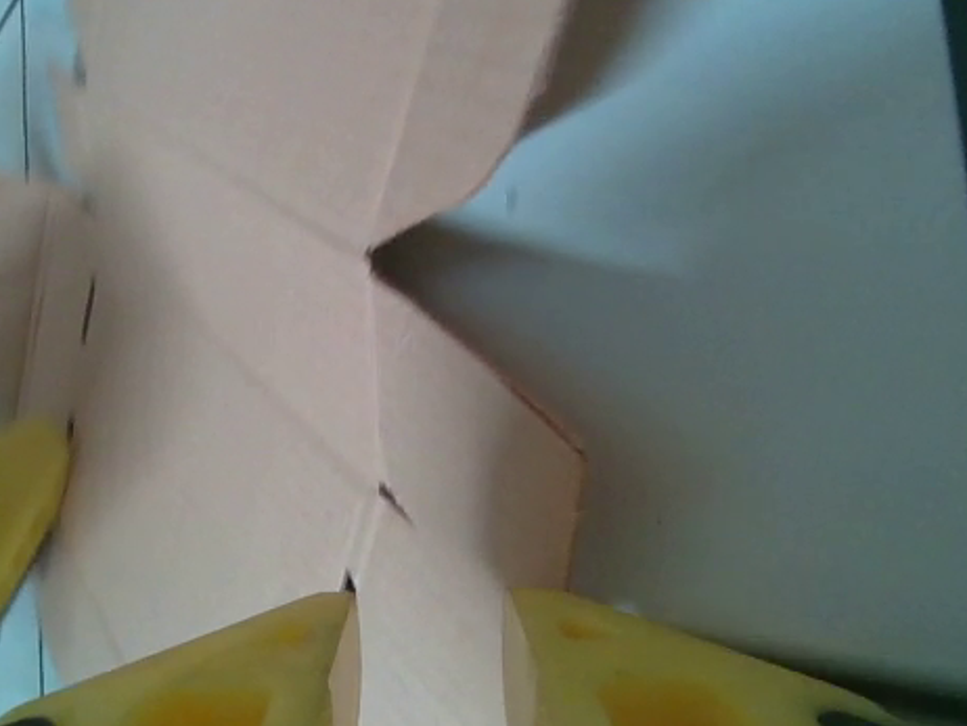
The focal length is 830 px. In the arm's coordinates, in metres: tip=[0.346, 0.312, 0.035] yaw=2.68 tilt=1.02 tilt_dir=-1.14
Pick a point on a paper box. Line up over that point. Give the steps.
Paper box: pixel (289, 132)
Spot straight below the gripper: (557, 604)
Offset right in the image: about -0.058 m
Offset up in the image: about 0.078 m
Image right, in the arm's axes = (cos(yaw), sin(yaw)) = (cos(2.68), sin(2.68)) = (-0.895, 0.445)
Image up, in the arm's axes = (-sin(yaw), cos(yaw)) = (-0.445, -0.895)
Move = offset right * image right + offset up * image up = -0.058 * (-0.895, 0.445) + 0.078 * (-0.445, -0.895) = (0.017, -0.096) m
New position = tip + move = (0.346, 0.312) + (0.017, -0.096) = (0.363, 0.216) m
Distance to move = sqrt(0.017^2 + (-0.096)^2) = 0.097 m
Lined up already (within 0.02 m)? 0.097 >= 0.02, so no
